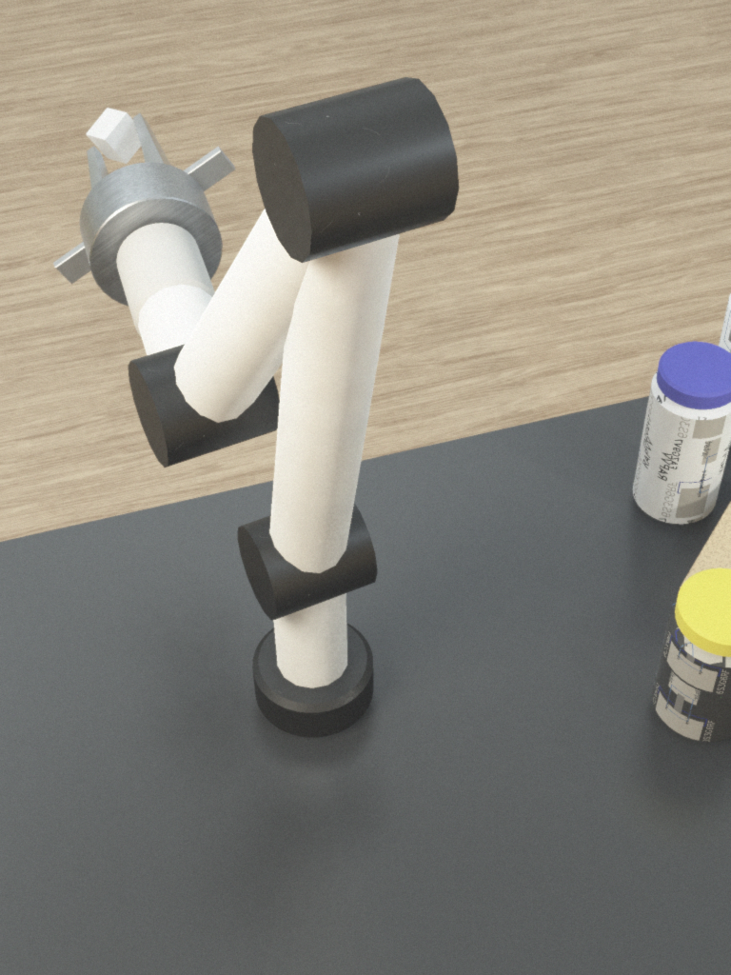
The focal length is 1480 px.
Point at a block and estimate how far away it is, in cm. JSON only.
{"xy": [115, 135], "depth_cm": 95.3}
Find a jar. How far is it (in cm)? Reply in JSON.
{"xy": [685, 433], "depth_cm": 98.9}
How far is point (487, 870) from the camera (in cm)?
87.3
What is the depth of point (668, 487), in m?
1.029
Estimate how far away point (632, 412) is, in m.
1.140
